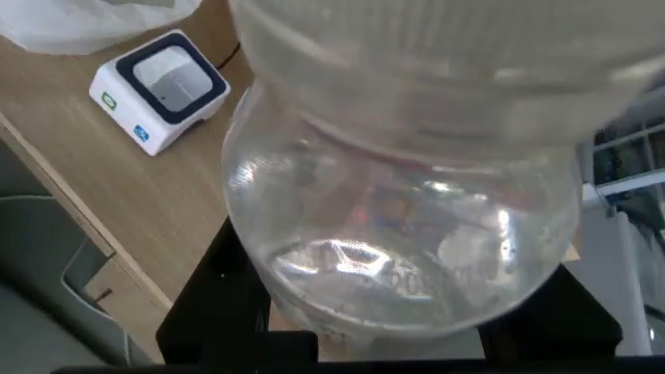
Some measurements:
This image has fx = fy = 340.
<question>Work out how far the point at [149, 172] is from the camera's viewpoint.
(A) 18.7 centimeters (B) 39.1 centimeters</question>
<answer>(B) 39.1 centimeters</answer>
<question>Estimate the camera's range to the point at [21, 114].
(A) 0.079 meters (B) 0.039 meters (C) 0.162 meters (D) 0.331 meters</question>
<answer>(D) 0.331 meters</answer>
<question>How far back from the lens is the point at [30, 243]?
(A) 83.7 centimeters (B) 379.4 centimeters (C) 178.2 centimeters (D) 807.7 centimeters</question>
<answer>(A) 83.7 centimeters</answer>
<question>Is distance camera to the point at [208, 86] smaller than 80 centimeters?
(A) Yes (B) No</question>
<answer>(A) Yes</answer>
